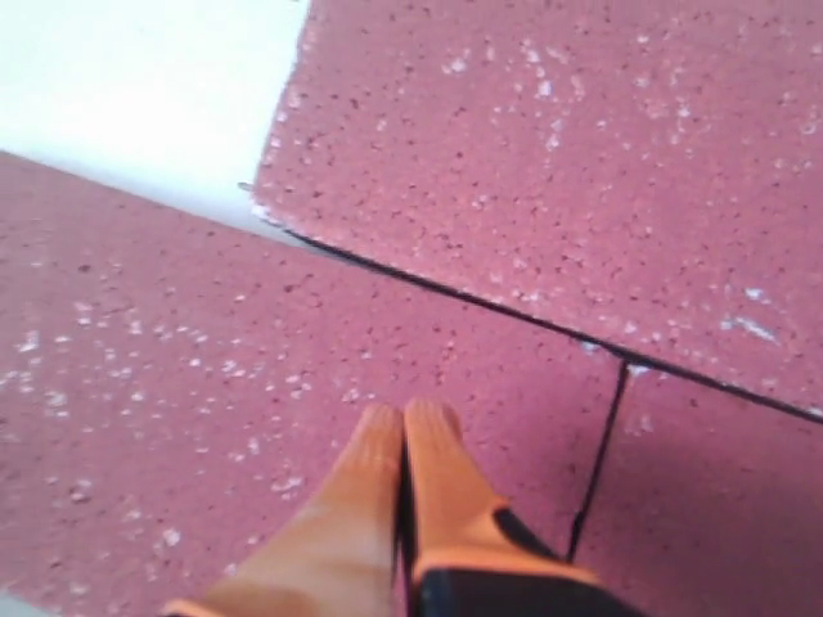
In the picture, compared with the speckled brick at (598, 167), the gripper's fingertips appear lower.
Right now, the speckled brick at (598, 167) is 9.4 cm from the gripper tips.
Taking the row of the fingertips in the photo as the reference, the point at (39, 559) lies below it.
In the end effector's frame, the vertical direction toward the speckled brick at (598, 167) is up.
